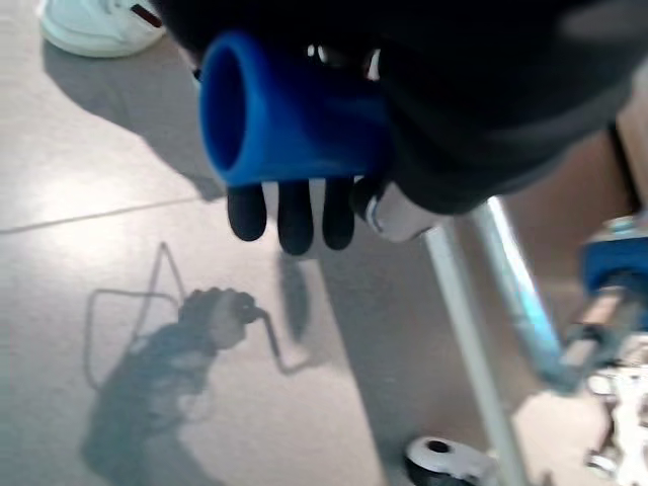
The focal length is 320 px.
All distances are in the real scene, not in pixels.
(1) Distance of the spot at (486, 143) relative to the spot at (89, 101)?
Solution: Around 534 millimetres
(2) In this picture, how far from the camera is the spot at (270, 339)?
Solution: Around 475 millimetres
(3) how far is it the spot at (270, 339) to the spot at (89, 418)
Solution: Around 226 millimetres
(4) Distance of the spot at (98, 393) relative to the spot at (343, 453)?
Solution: Around 347 millimetres
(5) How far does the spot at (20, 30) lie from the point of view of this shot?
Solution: Around 386 millimetres
